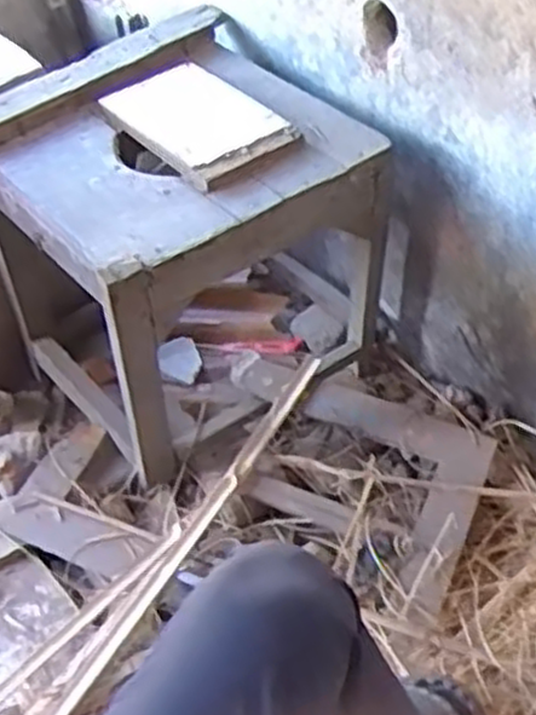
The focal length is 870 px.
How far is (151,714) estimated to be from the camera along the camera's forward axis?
507 mm

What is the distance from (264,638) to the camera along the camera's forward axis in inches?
19.87

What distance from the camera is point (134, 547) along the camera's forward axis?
1.132 metres

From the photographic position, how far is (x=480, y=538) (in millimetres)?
1141

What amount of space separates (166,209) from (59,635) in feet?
1.730

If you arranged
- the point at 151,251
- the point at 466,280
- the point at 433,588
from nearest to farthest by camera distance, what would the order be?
1. the point at 151,251
2. the point at 433,588
3. the point at 466,280

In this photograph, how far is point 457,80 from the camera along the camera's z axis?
1020 millimetres

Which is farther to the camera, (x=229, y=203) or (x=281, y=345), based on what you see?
(x=281, y=345)

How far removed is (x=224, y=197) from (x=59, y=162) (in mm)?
228

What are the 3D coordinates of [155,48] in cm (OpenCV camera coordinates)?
(-16.3, -44.7, 124.6)

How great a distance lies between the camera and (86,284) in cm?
102.9

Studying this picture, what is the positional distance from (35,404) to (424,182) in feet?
2.295

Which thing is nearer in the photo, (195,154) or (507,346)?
(195,154)

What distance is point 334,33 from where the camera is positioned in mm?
1145

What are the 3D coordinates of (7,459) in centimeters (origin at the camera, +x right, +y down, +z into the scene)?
(-36.9, 14.4, 123.7)

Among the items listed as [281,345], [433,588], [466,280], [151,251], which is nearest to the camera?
[151,251]

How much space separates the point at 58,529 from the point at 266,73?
689mm

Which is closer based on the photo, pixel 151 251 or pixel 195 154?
pixel 151 251

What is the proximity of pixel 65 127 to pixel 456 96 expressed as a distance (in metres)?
0.497

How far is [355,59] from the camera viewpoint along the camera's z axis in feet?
3.746

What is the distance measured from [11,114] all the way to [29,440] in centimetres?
46.6

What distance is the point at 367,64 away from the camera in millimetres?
1134

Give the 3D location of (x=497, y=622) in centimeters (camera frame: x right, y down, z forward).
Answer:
(27.9, 32.1, 105.4)
